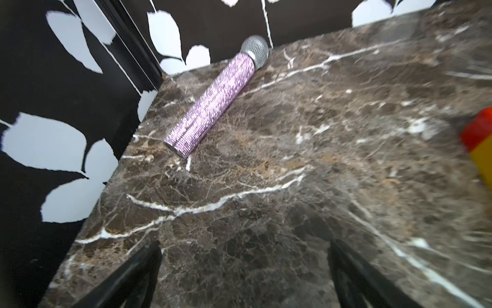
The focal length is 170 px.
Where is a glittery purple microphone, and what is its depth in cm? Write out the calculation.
Position in the image: (213, 104)
Endpoints: (208, 87), (229, 104)
Span in pixels = sqrt((229 - 208)^2 + (104 - 87)^2) = 27 px
True span: about 3.8 cm
Depth = focal length * true span / span in pixels = 170 * 3.8 / 27 = 23.9 cm
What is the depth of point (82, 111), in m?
0.284
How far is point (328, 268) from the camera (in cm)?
13.0
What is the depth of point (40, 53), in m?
0.241
